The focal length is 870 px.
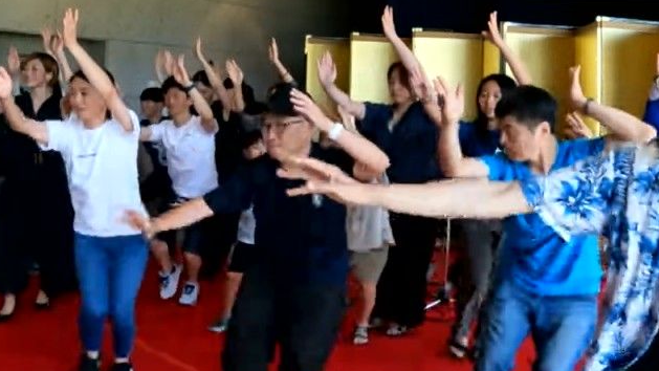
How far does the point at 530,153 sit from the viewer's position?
231cm

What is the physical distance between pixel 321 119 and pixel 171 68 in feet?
9.18

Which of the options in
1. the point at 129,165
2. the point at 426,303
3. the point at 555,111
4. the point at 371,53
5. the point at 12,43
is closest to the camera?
the point at 555,111

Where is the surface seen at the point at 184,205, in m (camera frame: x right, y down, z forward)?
(-0.39, 0.05, 2.34)

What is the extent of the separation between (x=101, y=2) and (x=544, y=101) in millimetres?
4278

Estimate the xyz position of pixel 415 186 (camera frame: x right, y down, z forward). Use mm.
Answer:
(137, 1, 1383)

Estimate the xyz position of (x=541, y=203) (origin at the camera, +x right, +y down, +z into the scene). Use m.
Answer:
(0.34, 0.03, 1.38)

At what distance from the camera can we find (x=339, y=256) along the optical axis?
2.56 m

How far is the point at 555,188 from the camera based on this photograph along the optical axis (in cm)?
138

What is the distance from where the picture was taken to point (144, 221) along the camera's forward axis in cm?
232

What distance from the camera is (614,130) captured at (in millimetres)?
2210

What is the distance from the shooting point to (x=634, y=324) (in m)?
1.33

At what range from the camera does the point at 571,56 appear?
20.0 ft

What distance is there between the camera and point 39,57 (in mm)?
4023

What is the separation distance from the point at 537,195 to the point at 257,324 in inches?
51.8

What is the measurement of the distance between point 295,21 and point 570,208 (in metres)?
6.27

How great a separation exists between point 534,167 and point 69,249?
9.21 ft

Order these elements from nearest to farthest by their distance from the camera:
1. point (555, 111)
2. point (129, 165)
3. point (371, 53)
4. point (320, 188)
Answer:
point (320, 188) → point (555, 111) → point (129, 165) → point (371, 53)

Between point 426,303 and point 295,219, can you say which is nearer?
point 295,219

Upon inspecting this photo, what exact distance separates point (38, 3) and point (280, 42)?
2292 mm

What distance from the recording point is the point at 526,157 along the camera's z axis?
2312 mm

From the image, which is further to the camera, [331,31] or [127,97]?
[331,31]

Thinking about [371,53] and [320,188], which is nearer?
[320,188]
